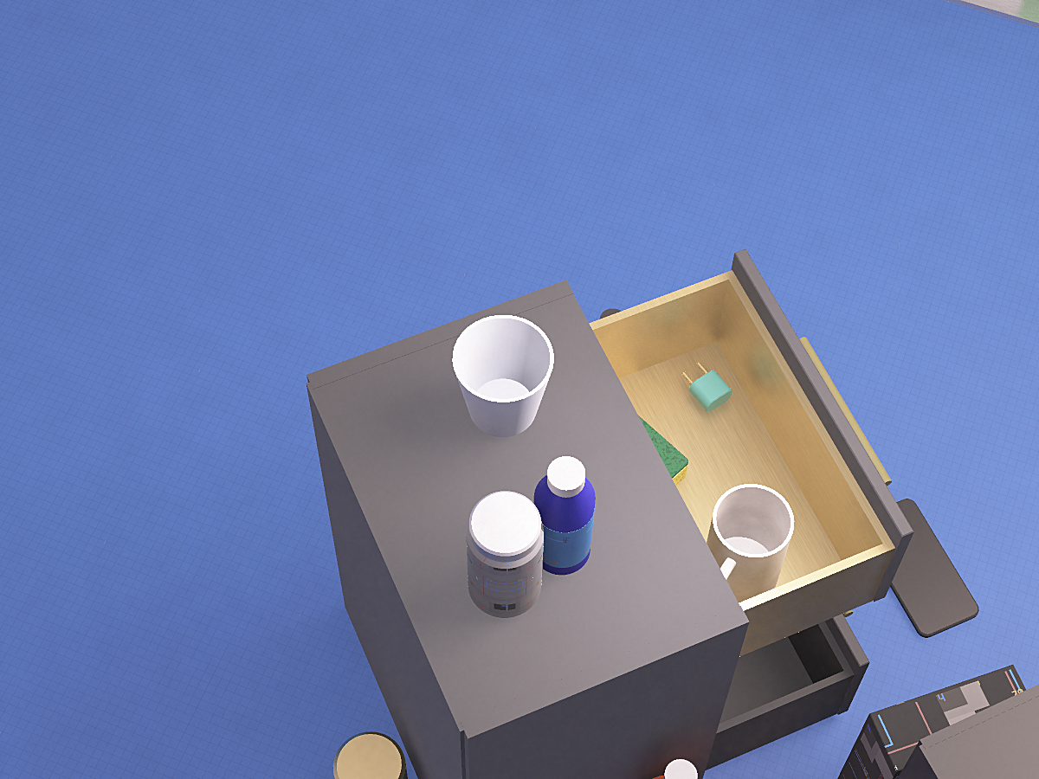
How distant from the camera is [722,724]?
194.2cm

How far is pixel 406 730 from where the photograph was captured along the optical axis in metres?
1.979

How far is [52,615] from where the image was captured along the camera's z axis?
213.7 centimetres

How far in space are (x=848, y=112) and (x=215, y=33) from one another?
2.777 ft

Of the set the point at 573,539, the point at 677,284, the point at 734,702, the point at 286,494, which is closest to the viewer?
the point at 573,539

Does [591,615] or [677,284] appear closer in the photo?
[591,615]

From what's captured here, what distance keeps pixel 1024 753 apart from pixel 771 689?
43.5cm

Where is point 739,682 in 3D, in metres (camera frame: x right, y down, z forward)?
(0.241, 0.320, 2.086)

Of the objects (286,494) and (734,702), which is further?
(286,494)

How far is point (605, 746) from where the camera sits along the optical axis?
172.0cm

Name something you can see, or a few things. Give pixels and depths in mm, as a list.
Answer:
- phone (930, 581): 2160 mm
- charger (708, 389): 1868 mm

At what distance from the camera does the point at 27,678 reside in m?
2.100

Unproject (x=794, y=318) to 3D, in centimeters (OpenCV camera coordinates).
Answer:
(33.7, -8.7, 234.0)

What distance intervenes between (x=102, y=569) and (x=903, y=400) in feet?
3.148

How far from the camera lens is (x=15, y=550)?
2.175 metres

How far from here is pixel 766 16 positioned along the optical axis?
257.8cm

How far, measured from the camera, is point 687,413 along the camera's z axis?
1878mm

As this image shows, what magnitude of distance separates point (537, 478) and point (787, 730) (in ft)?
1.800
